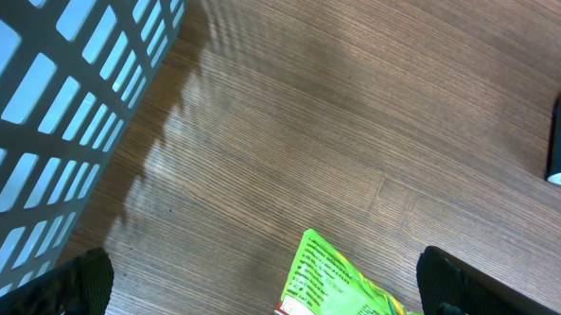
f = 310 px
How far are the fingers' ends from the green packet at (329, 296)? Answer in inches. Roughly is fine. Write numbers in words.
=> seven inches
